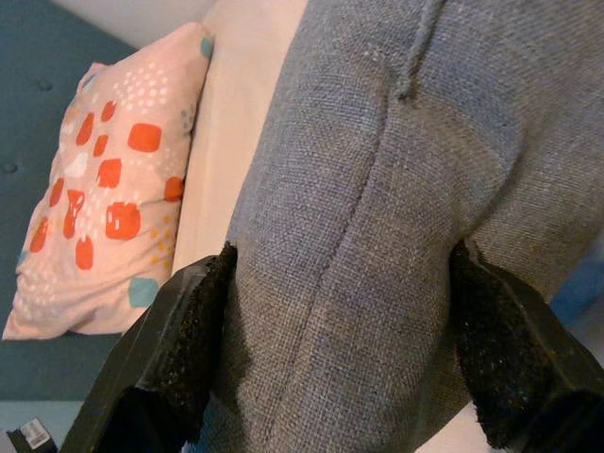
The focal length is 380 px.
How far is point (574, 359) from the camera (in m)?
0.066
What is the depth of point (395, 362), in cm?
7.8
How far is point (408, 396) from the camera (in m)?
0.080
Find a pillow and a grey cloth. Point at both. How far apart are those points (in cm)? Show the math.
Pillow: at (95, 263), depth ≈ 65.2 cm
Grey cloth: at (370, 176), depth ≈ 8.0 cm
Difference in the image plane ≈ 37.3 cm
Depth difference = 65.2 - 8.0 = 57.2 cm
Straight-line distance = sqrt(difference in the image plane^2 + depth difference^2) = sqrt(37.3^2 + 57.2^2) = 68.3 cm
